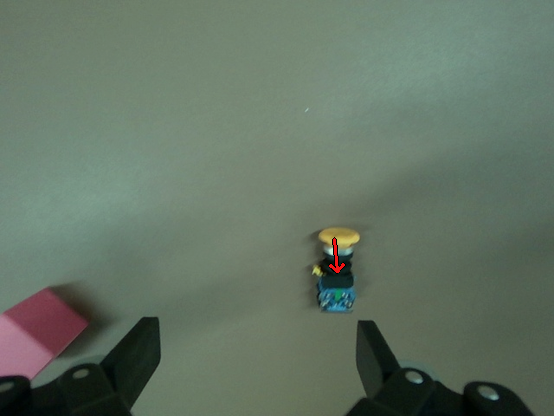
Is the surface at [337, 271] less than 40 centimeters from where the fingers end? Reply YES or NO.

YES

